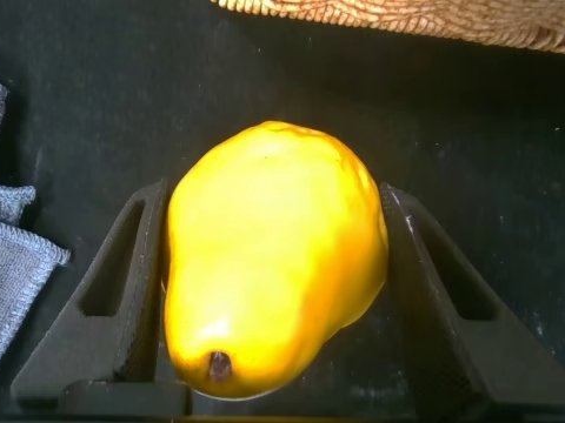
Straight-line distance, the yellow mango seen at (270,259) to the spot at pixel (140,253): 34 mm.
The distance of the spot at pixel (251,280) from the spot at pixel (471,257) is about 104 mm.
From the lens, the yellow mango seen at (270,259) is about 90 mm away.
